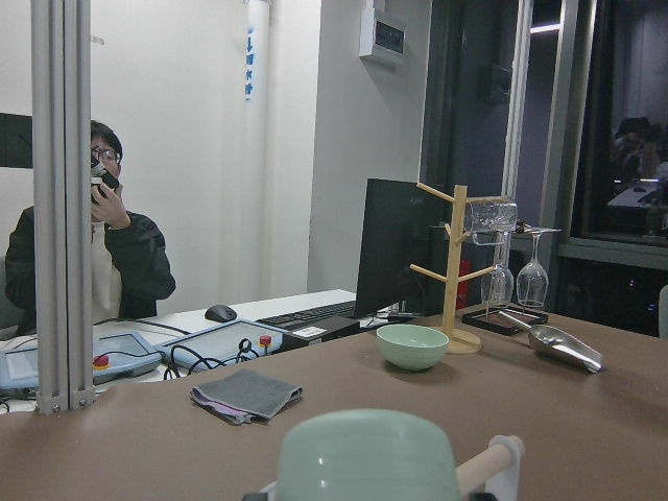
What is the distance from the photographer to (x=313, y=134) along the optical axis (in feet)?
8.225

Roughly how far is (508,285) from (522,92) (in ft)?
1.851

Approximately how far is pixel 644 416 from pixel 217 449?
2.084 ft

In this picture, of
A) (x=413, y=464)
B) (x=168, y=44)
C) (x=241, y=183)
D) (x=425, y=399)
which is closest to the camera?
(x=413, y=464)

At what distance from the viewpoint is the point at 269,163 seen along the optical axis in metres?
2.743

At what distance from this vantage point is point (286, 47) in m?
2.578

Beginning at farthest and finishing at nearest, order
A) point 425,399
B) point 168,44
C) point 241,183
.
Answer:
1. point 241,183
2. point 168,44
3. point 425,399

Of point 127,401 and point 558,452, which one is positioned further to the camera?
point 127,401

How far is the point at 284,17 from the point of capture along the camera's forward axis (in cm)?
256.2

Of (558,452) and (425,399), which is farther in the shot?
(425,399)

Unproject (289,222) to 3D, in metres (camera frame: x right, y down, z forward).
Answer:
(-0.248, -0.168, 2.678)

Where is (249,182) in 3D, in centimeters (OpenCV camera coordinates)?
(-47.6, -40.1, 273.4)

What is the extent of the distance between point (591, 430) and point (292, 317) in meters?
0.915

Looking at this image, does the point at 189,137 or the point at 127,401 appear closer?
the point at 127,401

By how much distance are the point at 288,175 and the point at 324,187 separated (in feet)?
0.689

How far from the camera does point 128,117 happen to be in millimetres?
2412

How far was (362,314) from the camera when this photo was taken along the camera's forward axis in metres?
1.140

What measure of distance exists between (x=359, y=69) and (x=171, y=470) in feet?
8.137

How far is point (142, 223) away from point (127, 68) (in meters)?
1.376

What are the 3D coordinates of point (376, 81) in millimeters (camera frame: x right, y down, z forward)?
(238, -978, 2770)

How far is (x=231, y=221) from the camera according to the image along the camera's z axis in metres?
2.843

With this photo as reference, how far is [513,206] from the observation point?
3.330ft

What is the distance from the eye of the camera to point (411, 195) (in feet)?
4.164
